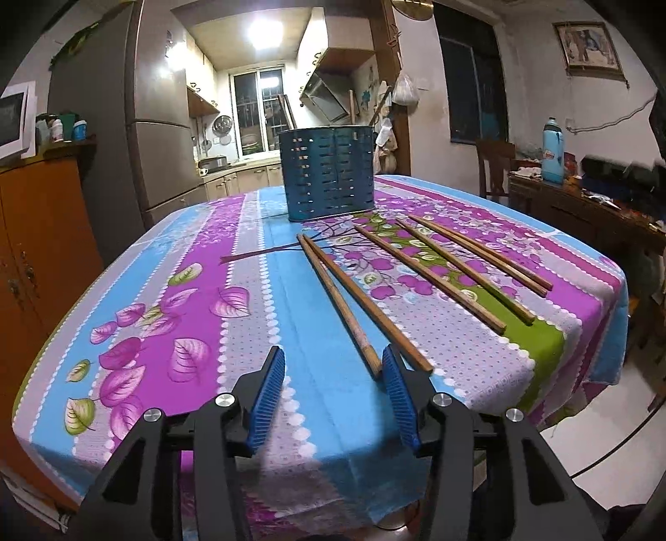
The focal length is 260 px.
Find the flowered tablecloth. Give the pixel, then the depth in cm. (175, 300), 21.1 centimetres
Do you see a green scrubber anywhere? no
what depth is pixel (217, 382) at about 12.9 centimetres
Locate a blue slotted holder and estimate the distance from the camera (cm). (329, 175), 34.9 centimetres
quick q: pixel (374, 210) farther from cam than pixel (222, 158)? no
